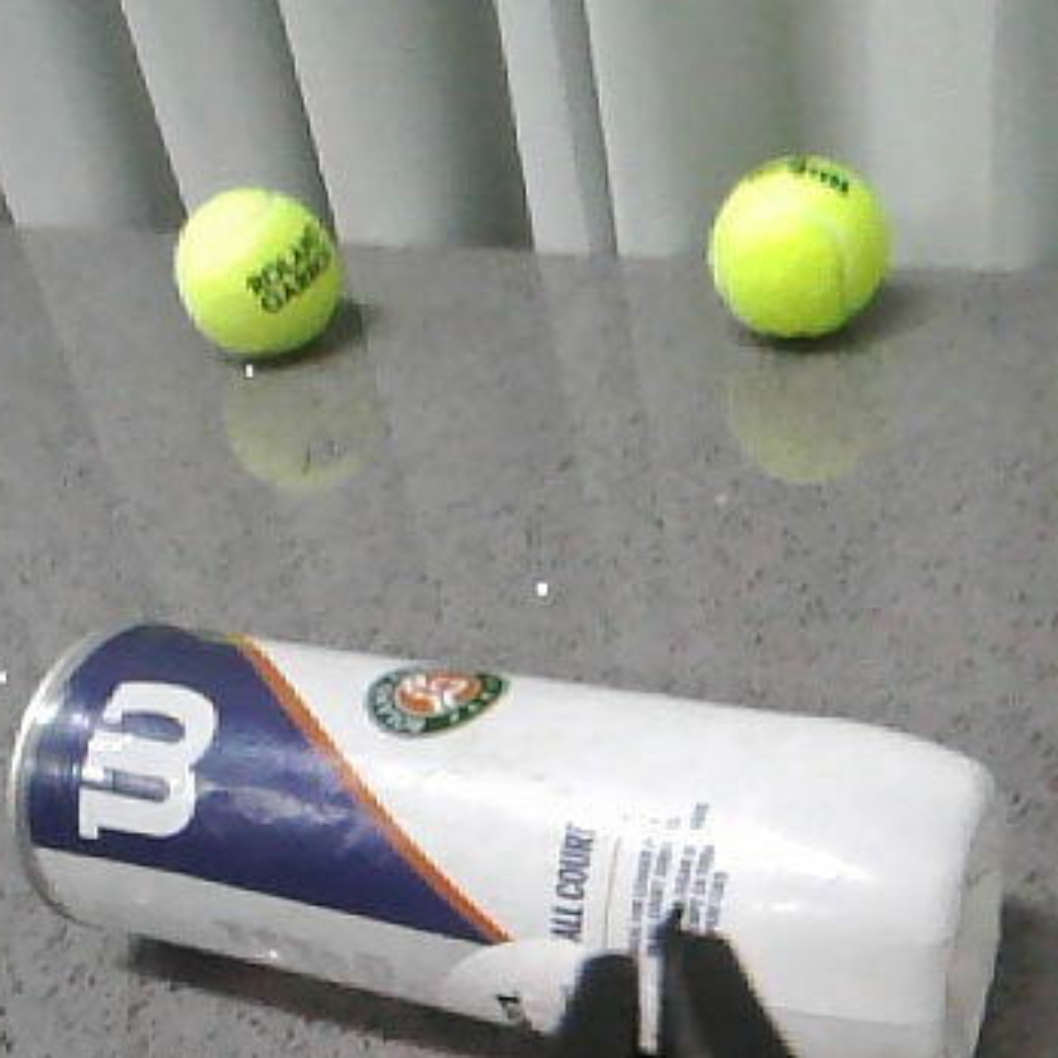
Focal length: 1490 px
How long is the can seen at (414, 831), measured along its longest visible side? 21.4 cm
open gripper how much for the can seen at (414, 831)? 7.1 cm
